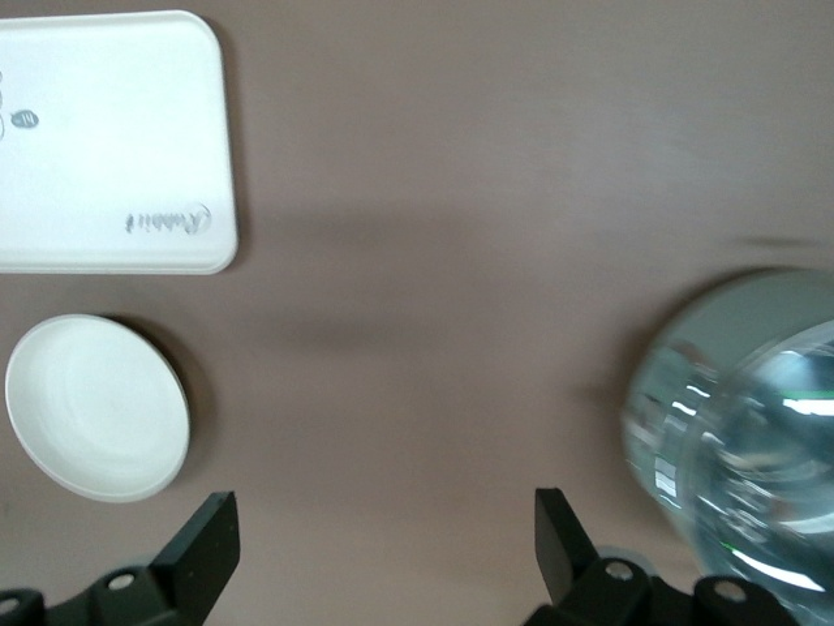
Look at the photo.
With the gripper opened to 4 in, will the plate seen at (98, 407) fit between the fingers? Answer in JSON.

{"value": false}

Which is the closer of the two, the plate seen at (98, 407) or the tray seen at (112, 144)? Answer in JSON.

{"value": "tray"}

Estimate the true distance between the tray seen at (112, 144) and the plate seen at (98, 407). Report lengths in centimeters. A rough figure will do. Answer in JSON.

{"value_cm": 27}

